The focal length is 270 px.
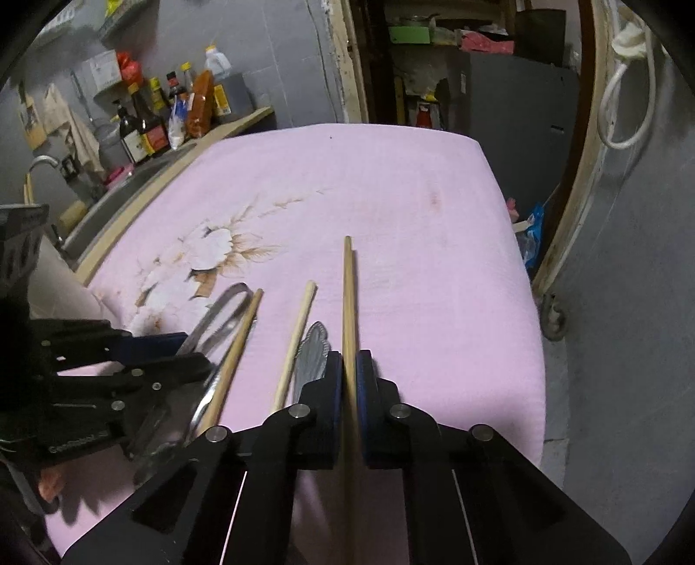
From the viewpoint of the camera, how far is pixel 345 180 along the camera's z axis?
0.244m

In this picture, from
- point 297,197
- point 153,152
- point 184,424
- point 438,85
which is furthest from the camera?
point 438,85

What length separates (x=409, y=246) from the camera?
176mm

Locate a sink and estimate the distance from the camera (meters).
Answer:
(125, 191), 0.579 meters

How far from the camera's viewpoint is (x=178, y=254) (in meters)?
0.220

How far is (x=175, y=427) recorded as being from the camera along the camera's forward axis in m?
0.116

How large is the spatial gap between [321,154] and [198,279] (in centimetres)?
20.4

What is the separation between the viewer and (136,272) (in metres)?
0.226

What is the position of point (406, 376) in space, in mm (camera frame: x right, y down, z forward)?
(30, 42, 123)

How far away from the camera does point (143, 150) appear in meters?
0.574

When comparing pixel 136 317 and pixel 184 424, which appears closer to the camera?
pixel 184 424

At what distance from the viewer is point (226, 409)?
12.7cm

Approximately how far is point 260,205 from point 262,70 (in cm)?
60.6

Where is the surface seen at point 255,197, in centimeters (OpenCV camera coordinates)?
(-9.2, -9.5, 25.4)

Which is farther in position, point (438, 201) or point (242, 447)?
point (438, 201)

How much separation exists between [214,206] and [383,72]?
139.1 centimetres

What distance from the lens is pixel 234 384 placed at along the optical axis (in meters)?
0.136

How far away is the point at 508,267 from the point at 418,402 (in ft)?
0.351
